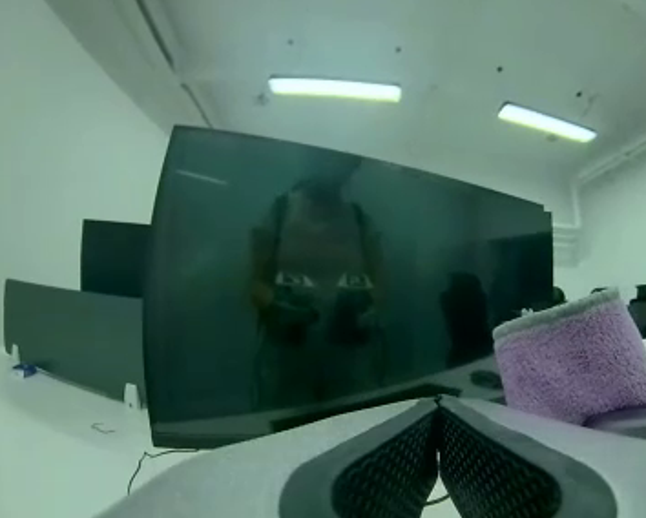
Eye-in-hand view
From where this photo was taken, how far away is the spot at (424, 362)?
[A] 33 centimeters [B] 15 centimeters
A
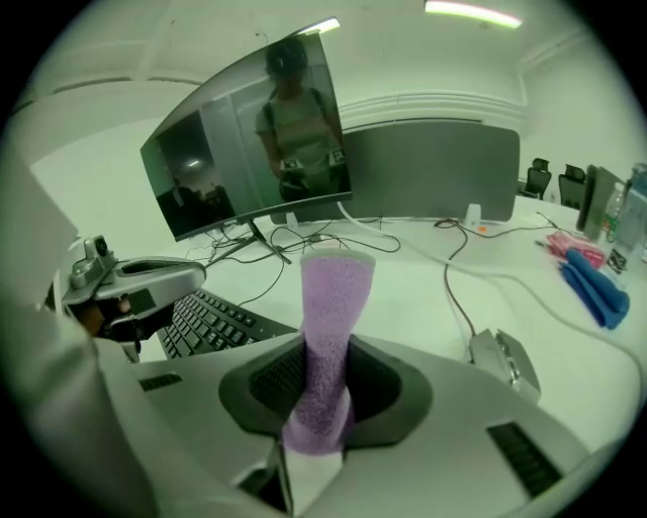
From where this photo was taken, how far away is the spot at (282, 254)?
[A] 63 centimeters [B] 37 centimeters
B
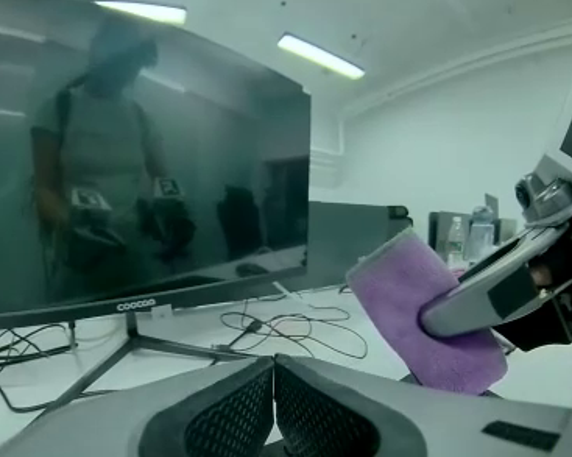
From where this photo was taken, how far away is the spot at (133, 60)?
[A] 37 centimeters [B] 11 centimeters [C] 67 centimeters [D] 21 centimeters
D
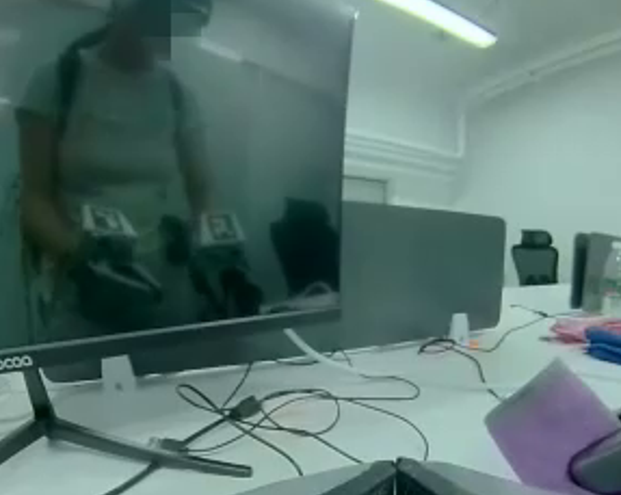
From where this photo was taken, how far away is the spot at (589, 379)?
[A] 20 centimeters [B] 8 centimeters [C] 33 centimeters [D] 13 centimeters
C
